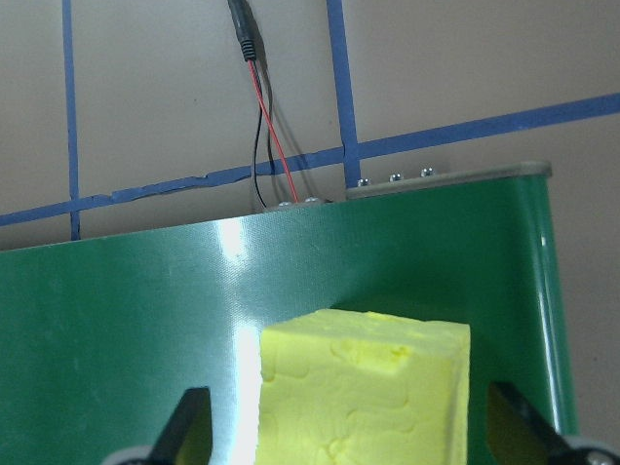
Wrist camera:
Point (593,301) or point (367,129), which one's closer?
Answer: point (593,301)
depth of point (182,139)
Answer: 32.6 cm
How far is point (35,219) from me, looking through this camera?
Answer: 38.7 cm
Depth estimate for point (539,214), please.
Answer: 17.6 cm
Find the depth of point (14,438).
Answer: 27.4 cm
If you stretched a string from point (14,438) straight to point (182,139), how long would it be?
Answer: 21.8 cm
